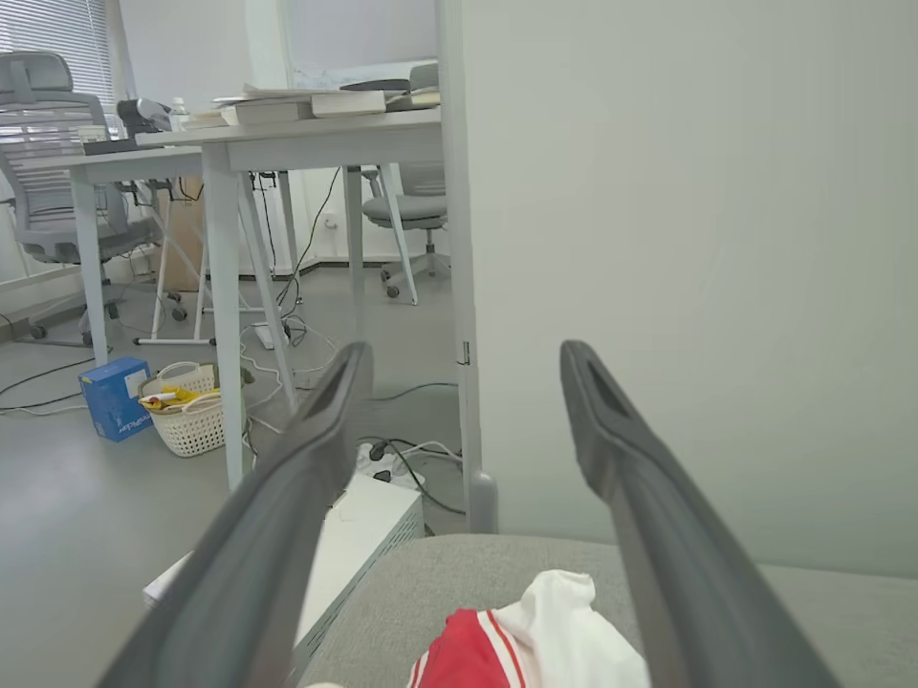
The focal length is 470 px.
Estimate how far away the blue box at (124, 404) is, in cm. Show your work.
Physical size ≈ 21.5 cm
Edge pixels: (109, 363), (135, 433)
Size in the image = √((135 - 109)² + (433 - 363)²) = 75 px
Depth = focal length × physical size / size in the image = 470 × 21.5 / 75 = 134.7 cm
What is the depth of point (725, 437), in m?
0.556
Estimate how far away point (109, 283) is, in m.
2.394
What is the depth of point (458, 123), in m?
0.528
